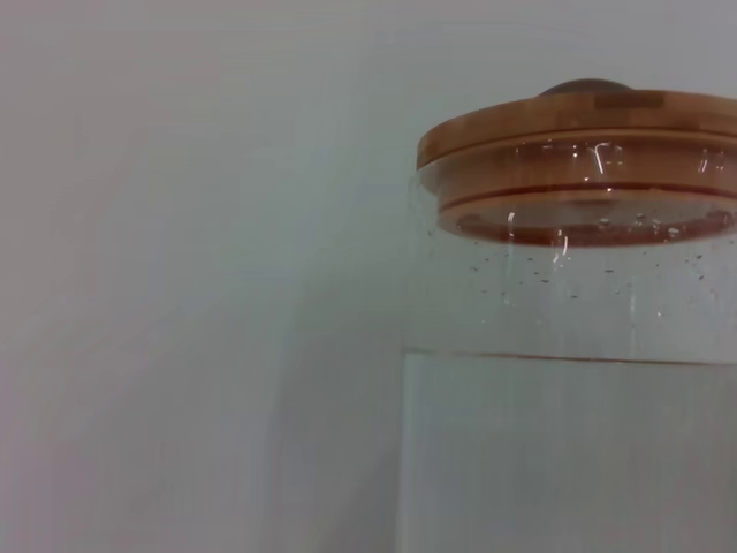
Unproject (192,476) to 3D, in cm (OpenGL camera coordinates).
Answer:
(-8.5, -10.0, -35.8)

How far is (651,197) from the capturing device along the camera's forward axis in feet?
0.781

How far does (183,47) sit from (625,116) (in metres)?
0.244

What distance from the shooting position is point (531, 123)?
9.47 inches

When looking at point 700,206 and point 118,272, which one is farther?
point 118,272

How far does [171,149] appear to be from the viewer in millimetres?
373

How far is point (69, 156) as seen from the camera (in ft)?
1.220

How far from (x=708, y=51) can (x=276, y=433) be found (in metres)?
0.308

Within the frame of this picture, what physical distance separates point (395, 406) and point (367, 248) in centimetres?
8.4

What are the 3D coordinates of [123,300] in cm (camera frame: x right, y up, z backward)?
(-12.3, -1.1, -36.5)

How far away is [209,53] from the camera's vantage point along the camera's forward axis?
378 millimetres

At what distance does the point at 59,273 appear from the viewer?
36.6 centimetres

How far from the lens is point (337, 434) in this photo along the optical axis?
362mm

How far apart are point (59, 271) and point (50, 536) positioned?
133mm

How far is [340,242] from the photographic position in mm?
369

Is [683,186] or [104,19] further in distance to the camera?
[104,19]

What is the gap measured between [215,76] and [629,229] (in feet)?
0.758

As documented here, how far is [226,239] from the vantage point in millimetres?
369

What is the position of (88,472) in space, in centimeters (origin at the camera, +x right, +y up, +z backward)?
(-13.7, -9.8, -35.8)

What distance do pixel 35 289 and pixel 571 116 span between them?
0.910 feet
